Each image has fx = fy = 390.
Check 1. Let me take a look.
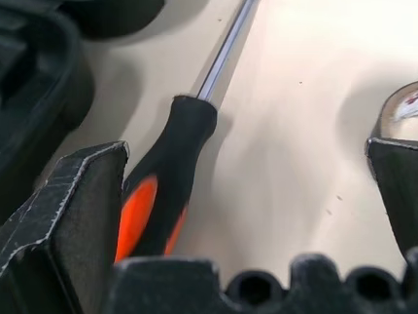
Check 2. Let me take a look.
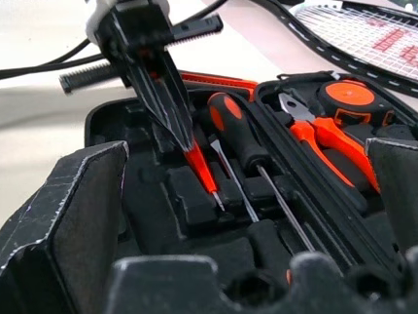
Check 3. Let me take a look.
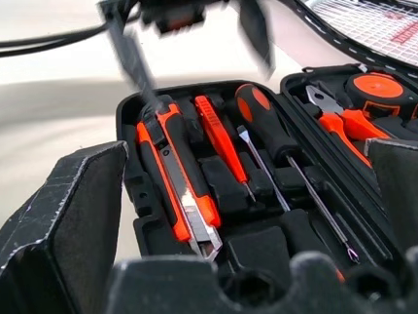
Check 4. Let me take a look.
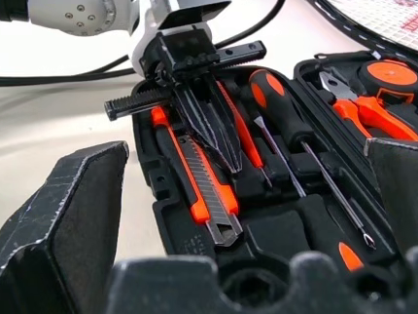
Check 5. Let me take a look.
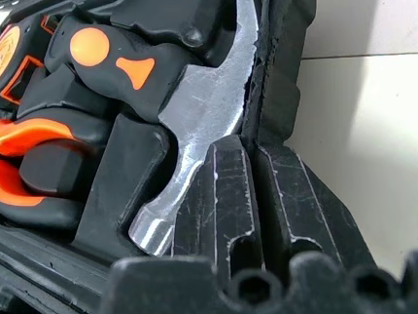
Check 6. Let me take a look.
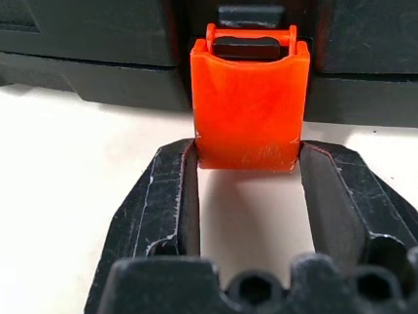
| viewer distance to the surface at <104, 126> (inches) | 5.3 |
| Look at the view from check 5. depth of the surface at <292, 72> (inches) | 4.6 |
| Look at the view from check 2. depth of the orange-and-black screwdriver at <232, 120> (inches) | 12.1 |
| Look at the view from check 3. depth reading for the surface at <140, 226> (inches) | 9.0 |
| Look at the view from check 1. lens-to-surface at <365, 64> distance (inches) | 6.8 |
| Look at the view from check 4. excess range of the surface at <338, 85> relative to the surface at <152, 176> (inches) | 3.2 |
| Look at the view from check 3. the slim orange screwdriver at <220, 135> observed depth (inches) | 11.2 |
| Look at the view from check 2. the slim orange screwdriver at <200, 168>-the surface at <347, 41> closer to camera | slim orange screwdriver at <200, 168> |
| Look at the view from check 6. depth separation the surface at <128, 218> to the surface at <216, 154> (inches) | 1.6 |
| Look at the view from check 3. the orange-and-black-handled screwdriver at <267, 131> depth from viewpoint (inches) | 11.7 |
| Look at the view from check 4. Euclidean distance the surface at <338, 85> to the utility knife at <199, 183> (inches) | 6.6 |
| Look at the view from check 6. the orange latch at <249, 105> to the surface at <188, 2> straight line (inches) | 1.1 |
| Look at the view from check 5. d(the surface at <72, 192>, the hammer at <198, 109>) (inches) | 2.6 |
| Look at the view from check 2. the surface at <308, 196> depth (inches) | 10.1 |
